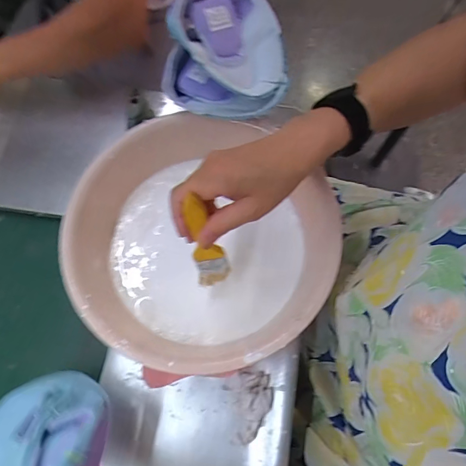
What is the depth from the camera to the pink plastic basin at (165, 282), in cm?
45.1
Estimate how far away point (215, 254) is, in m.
0.373
